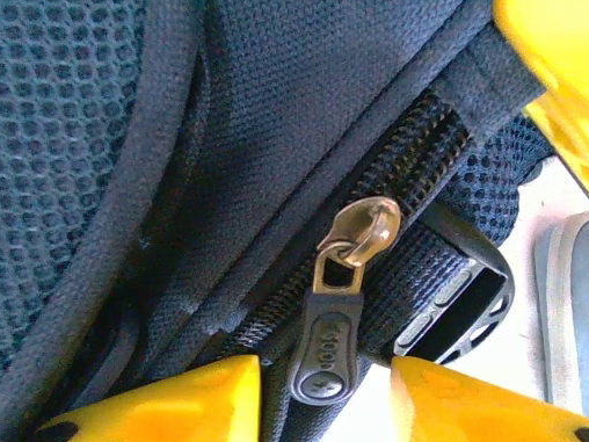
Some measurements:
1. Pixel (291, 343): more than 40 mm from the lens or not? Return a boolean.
True
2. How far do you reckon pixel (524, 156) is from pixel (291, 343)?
Around 56 mm.
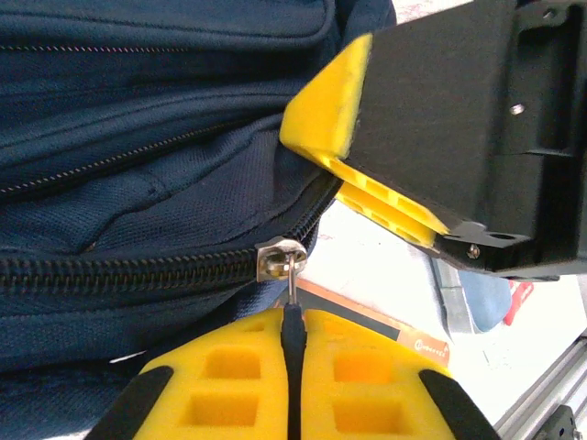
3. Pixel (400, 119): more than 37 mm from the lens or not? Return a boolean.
True
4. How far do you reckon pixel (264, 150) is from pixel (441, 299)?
Around 289 mm.
